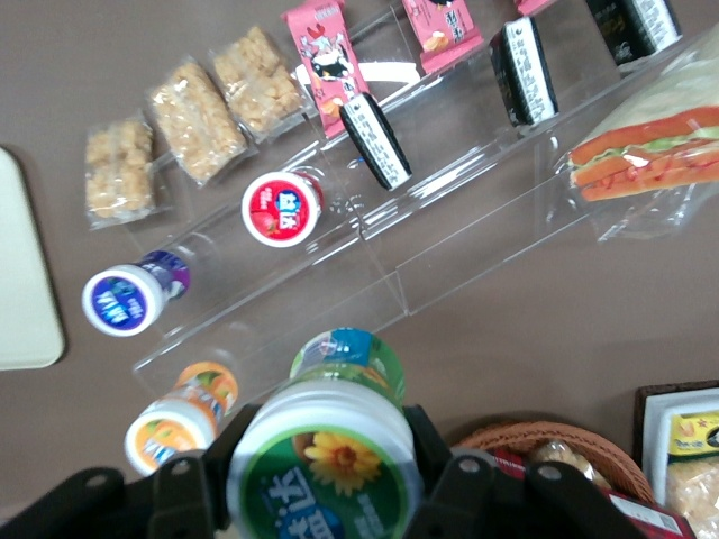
depth separation the spot at pixel (223,435) to the spot at pixel (152,294):
21.4cm
measured depth of the green gum at (327,475):
11.6cm
nearest pick (the spot at pixel (263,498), the spot at pixel (308,127)):
the spot at pixel (263,498)
the spot at pixel (152,294) distance from the green gum at (327,475):
27.4cm
d(the spot at pixel (334,279), the spot at pixel (308,127)):
17.0cm
the spot at pixel (334,279) depth:
50.3cm
distance camera to the spot at pixel (390,505):
11.6cm
